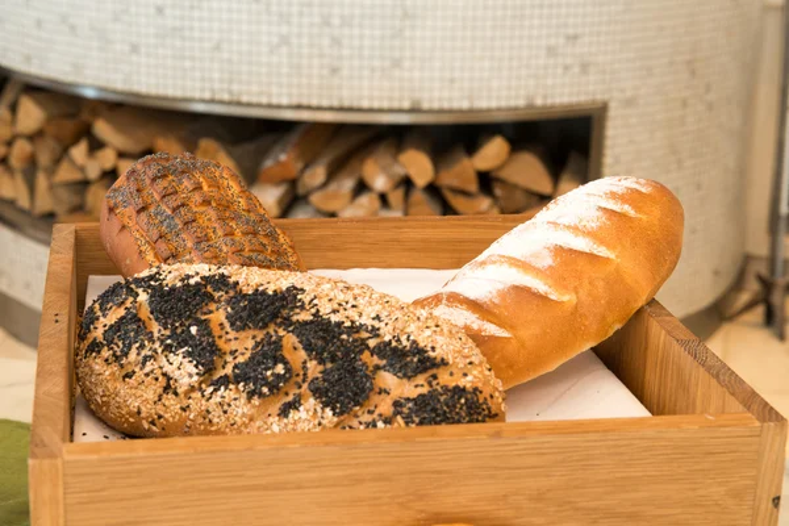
> Width of the dark crusty bread loaf near (272,355) greater than 0.058 metres? Reply YES or NO.
YES
> Would the white baguette near (566,275) make it through a 0.05 metres-wide passage? Reply YES or NO.
NO
> How long would the dark crusty bread loaf near (272,355) be if I held it up to a ruler (metres)? Tell me briefly.
Looks like 0.29 metres.
